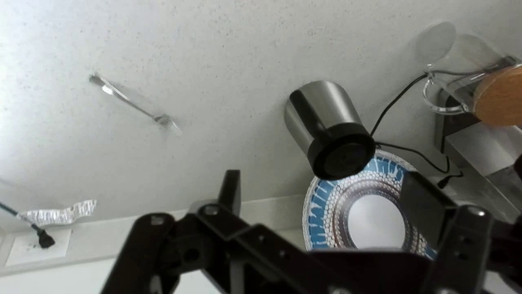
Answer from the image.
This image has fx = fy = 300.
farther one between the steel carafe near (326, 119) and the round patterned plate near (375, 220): The round patterned plate
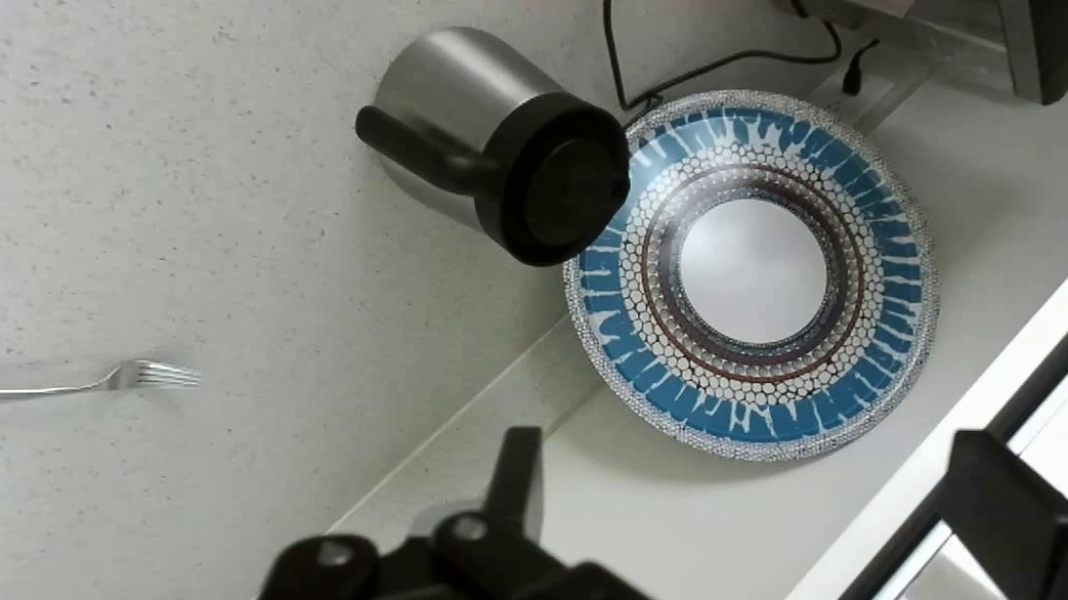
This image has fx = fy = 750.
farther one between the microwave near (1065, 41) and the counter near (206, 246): The microwave
